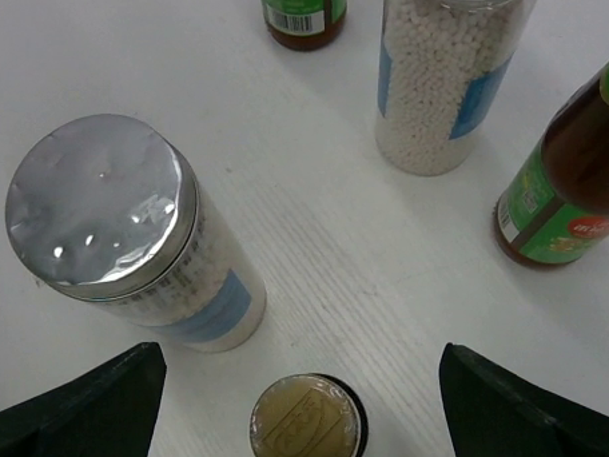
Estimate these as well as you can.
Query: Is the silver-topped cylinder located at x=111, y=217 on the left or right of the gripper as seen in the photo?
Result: I'd say left.
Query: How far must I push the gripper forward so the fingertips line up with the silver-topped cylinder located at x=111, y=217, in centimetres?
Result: 3.1 cm.
